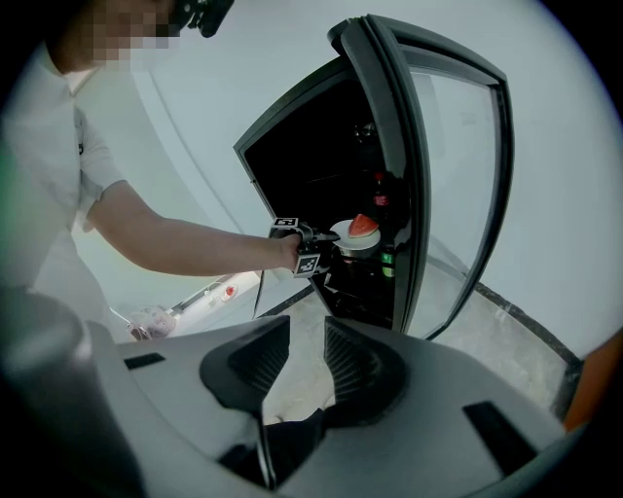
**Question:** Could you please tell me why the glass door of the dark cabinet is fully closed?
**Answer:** It isn't closed; the door is open.

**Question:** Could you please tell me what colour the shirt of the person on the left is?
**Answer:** The person's shirt is white.

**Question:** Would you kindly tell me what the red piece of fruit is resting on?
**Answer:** On a white plate.

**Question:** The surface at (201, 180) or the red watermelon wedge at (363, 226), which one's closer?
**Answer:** red watermelon wedge at (363, 226)

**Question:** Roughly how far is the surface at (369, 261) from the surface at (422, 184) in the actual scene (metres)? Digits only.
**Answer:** 0.501

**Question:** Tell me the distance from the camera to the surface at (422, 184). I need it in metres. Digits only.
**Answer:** 0.115

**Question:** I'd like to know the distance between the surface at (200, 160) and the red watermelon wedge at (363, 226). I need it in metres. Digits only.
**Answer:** 0.795

